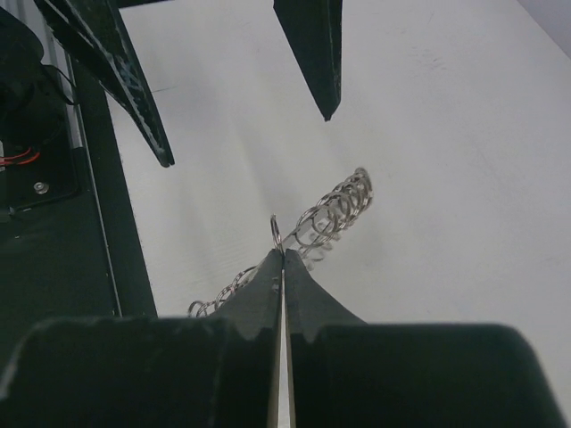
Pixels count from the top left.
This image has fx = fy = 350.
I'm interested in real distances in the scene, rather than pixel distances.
Q: dist the spot at pixel (238,261) to the spot at pixel (349,126)? Reply in plain English.
A: Looks like 9.2 inches.
Q: Is the spot at pixel (530,260) less than 30 inches out from the lens? Return a boolean.
A: true
Q: Camera-to-spot at pixel (302,20) range? Reply in plain English.
A: It's roughly 6.0 inches from the lens.
Q: Work out how far the spot at pixel (349,126) is from the camera's viewpoint. Reply in plain English.
A: Roughly 18.1 inches from the viewpoint.
Q: What's nearer the camera in this picture, the spot at pixel (488,29) or the spot at pixel (128,252)? Reply in plain English.
A: The spot at pixel (128,252).
Q: Identify the one closer to the camera: the spot at pixel (238,261) or the spot at pixel (281,61). Reply in plain English.
A: The nearer one is the spot at pixel (238,261).
